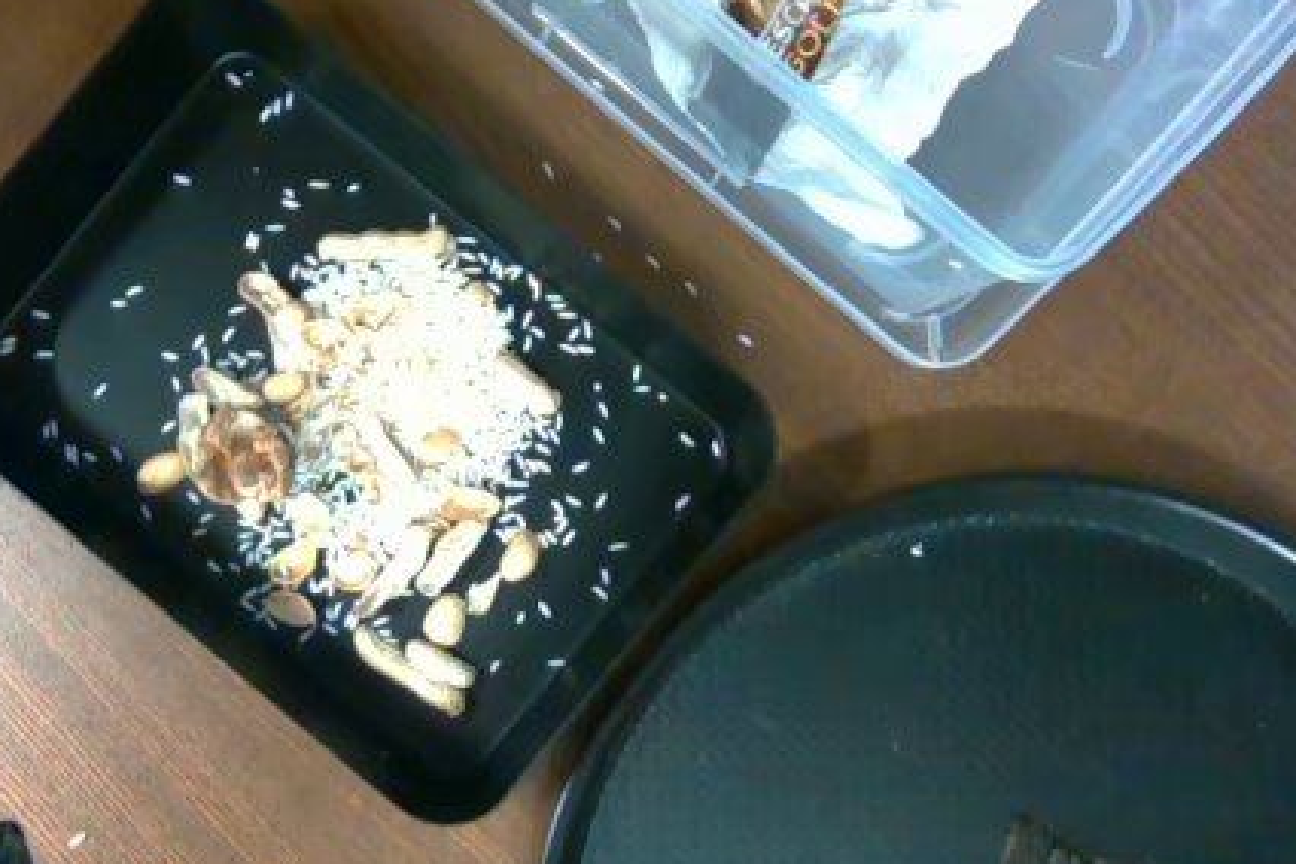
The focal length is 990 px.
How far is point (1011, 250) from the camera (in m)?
0.268
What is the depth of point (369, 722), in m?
0.375
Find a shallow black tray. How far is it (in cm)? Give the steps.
Location: (214, 120)
Endpoints: (32, 150), (629, 640)
Size in pixels = sqrt((629 - 32)**2 + (640 - 150)**2) = 772 px
Physical size ~ 27.7 cm
Distance = focal length * physical size / size in pixels = 990 * 27.7 / 772 = 35.5 cm
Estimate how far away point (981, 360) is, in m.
0.375
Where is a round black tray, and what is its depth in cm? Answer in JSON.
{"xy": [1054, 646], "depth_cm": 37.0}
